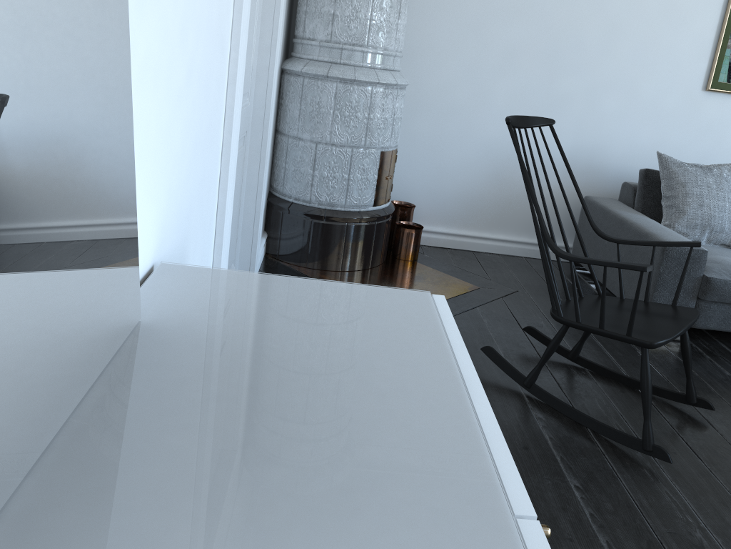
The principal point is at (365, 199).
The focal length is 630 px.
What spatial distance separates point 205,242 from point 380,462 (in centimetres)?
817

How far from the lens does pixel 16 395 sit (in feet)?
1.89

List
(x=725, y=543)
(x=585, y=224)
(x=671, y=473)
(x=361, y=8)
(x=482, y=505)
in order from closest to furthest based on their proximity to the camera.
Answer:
(x=725, y=543), (x=671, y=473), (x=361, y=8), (x=585, y=224), (x=482, y=505)

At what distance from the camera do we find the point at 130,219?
881mm

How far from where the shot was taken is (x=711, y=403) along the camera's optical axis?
2.38 metres

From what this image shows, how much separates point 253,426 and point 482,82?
7.14 meters

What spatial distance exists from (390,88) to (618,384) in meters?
1.77

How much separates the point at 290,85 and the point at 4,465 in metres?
2.88

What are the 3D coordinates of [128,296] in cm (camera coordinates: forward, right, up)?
(88, -33, -14)

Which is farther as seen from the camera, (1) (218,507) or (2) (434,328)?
(2) (434,328)

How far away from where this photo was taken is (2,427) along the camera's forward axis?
553mm

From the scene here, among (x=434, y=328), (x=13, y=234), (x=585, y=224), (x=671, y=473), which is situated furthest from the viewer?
(x=434, y=328)

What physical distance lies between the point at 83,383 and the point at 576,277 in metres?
2.17

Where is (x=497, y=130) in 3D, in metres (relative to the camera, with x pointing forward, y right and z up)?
(3.96, 0.83, 0.43)

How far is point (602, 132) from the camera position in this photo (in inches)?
157

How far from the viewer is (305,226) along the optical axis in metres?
3.34

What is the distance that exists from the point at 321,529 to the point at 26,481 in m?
3.92

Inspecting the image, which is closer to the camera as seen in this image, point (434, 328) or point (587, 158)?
point (587, 158)

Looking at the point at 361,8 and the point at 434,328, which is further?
the point at 434,328

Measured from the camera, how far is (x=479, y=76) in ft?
12.7

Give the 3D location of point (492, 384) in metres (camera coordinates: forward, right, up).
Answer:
(2.41, 0.49, -0.71)

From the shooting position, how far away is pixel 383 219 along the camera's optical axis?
3.50m

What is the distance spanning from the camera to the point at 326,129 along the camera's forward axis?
324cm
